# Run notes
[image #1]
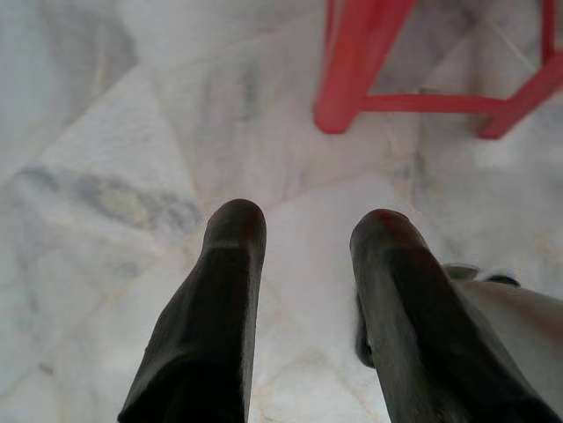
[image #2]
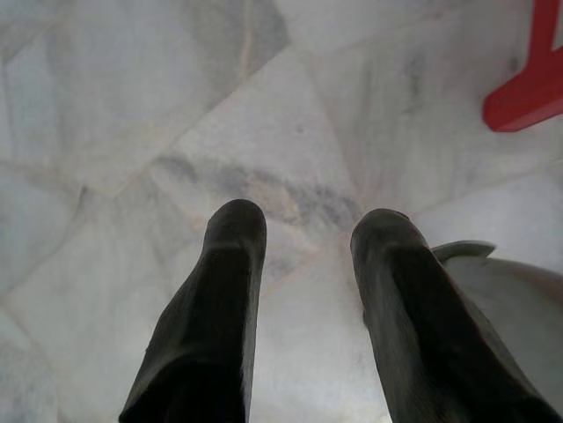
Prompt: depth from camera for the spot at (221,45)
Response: approx. 0.650 m

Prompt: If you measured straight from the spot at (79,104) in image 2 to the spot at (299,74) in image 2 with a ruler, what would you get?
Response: approx. 0.421 m

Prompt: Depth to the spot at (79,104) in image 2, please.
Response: approx. 0.676 m

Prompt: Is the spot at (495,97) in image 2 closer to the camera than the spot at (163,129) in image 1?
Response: yep

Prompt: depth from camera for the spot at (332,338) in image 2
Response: approx. 0.646 m

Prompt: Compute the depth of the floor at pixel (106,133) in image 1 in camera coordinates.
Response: approx. 0.696 m

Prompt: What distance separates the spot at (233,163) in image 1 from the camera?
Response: approx. 0.666 m

